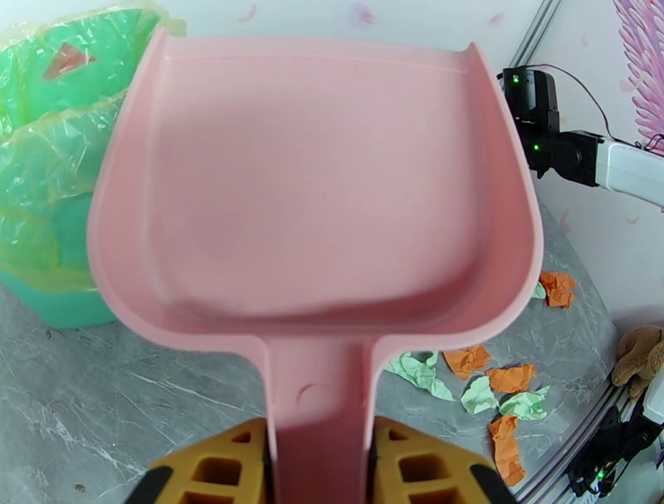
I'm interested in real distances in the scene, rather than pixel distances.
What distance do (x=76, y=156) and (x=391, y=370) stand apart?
36.0cm

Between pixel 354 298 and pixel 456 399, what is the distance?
1.109 ft

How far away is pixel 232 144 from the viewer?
119mm

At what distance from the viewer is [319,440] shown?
0.07 metres

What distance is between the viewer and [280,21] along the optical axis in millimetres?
446

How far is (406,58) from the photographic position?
0.13 meters

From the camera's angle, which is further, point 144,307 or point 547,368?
point 547,368

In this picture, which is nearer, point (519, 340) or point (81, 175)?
point (81, 175)

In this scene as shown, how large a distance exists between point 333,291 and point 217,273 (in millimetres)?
38

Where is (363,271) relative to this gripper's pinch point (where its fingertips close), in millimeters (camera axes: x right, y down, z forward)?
(10, -44, 26)

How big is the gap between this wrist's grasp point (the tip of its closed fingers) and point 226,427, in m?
0.26

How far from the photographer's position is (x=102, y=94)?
0.28 meters

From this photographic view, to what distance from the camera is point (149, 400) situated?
0.29 meters

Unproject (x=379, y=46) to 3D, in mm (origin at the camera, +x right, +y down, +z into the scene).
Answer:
(24, -92, 129)

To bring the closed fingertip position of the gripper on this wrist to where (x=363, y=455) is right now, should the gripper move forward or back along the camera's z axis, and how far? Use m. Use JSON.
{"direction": "back", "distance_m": 0.020}

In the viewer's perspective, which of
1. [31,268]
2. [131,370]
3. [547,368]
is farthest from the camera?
[547,368]

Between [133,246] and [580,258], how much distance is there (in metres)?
0.87

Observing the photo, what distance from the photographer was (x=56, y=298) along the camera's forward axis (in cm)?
23.2

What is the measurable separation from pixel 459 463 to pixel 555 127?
1.360 ft

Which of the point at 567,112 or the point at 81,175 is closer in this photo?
the point at 81,175

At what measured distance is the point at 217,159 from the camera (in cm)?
11.7

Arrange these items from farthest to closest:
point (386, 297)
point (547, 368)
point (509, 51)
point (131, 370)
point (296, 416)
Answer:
1. point (509, 51)
2. point (547, 368)
3. point (131, 370)
4. point (386, 297)
5. point (296, 416)

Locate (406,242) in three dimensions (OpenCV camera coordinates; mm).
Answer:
(28, -6, 118)

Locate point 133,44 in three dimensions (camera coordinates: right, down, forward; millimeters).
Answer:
(-186, -209, 246)

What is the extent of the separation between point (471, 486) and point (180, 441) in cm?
31.2

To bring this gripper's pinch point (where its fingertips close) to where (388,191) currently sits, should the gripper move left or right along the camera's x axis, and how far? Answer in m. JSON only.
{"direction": "right", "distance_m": 0.020}

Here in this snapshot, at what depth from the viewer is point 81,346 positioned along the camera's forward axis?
0.30 m
